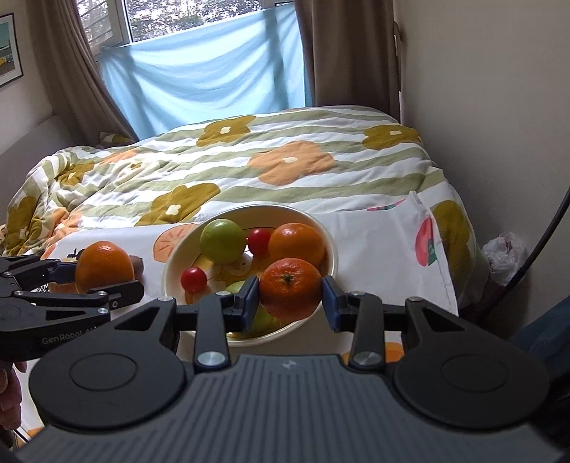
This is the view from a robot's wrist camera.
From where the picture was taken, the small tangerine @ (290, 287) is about 12 cm away.
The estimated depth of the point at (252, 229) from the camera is 37 cm.
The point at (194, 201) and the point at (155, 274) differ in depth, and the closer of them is the point at (155, 274).
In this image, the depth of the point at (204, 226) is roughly 35 cm.
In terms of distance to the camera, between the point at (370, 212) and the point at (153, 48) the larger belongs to the point at (153, 48).
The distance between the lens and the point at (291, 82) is 147 cm.
